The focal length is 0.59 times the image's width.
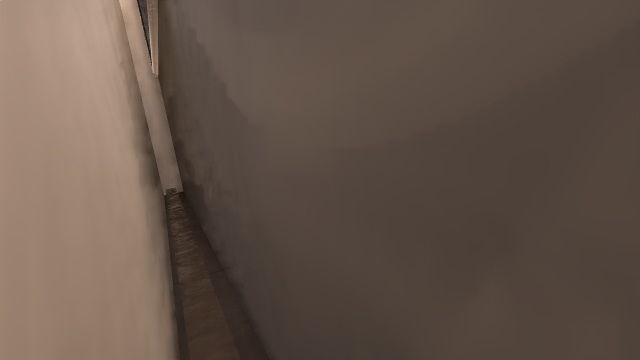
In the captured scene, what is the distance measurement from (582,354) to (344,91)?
148 millimetres

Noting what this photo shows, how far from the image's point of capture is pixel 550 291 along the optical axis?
4.42 inches

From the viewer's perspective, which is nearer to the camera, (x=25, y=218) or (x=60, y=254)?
(x=25, y=218)

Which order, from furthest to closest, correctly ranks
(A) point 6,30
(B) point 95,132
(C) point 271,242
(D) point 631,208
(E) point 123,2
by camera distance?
1. (E) point 123,2
2. (C) point 271,242
3. (B) point 95,132
4. (A) point 6,30
5. (D) point 631,208

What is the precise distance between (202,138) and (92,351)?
770 mm

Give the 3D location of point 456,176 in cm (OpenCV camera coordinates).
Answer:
(4.9, -0.1, 13.8)

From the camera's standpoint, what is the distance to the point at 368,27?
6.70 inches

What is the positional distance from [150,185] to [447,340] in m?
1.042

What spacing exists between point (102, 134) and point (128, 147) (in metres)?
0.279

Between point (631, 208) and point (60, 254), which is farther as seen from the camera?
point (60, 254)

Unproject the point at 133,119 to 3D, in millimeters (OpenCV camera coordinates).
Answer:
(-464, -150, 957)

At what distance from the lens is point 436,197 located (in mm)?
151

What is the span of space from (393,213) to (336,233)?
3.08 inches

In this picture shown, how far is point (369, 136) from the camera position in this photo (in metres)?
0.189

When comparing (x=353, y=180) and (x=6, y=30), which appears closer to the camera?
(x=6, y=30)

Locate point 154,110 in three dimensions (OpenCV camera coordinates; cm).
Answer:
(-120.6, -50.7, 280.5)

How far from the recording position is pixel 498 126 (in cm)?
11.7

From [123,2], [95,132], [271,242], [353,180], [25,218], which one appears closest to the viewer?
[25,218]

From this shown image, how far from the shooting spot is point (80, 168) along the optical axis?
22.7 cm

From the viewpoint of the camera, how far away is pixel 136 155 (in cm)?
76.0

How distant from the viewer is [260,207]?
18.16 inches

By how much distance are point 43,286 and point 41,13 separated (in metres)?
0.170

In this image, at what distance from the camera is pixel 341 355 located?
299mm
